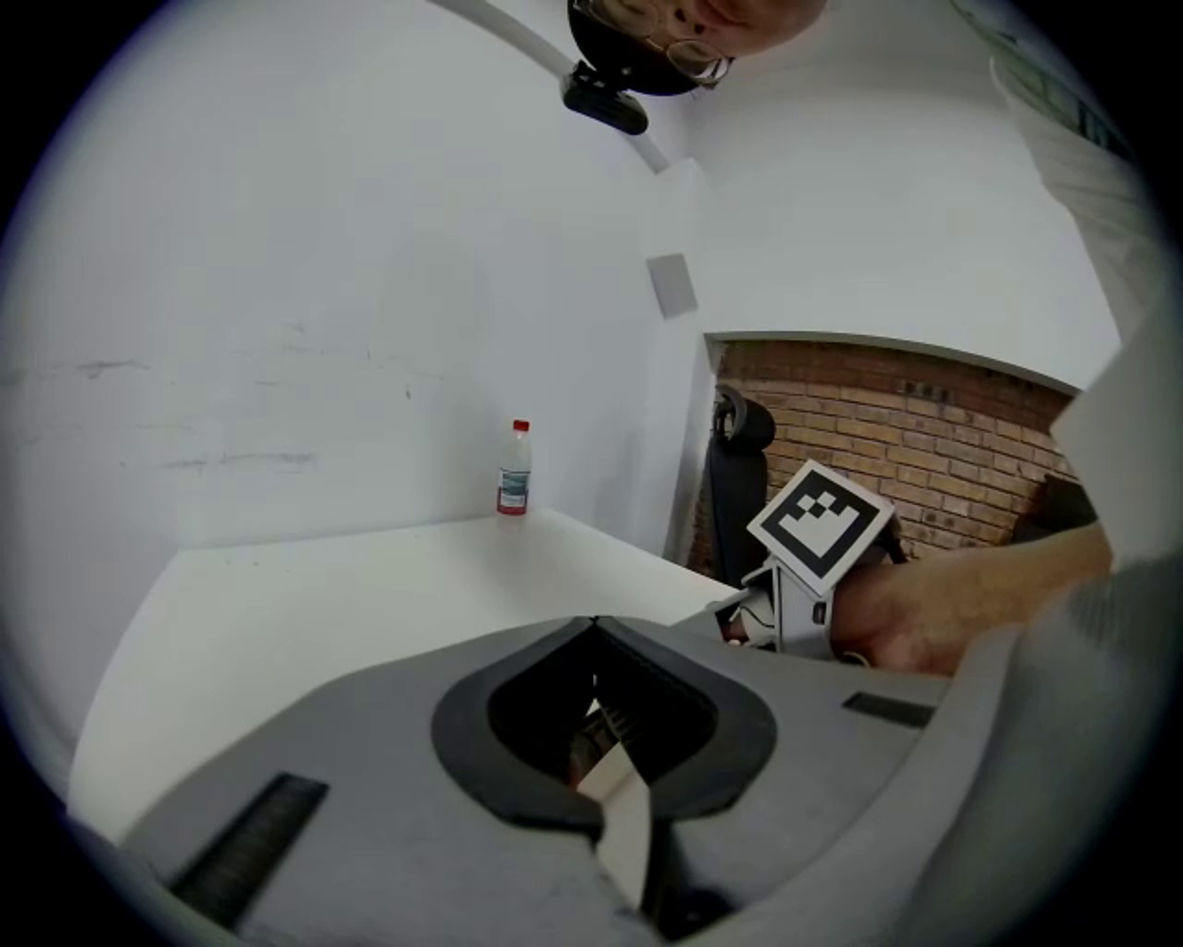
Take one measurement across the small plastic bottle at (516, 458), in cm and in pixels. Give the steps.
Real span ≈ 19.6 cm
Edge pixels: (511, 515), (520, 421)
Span in pixels = √((520 - 511)² + (515 - 421)²) = 94 px
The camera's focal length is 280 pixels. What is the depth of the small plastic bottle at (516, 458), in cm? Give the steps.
Depth = focal length · real span / span in pixels = 280 · 19.6 / 94 = 58.4 cm
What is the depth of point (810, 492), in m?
0.146
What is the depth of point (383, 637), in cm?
24.1
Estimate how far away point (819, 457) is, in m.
0.889
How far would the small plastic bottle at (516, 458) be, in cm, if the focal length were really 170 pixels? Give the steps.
Depth = focal length · real span / span in pixels = 170 · 19.6 / 94 = 35.4 cm
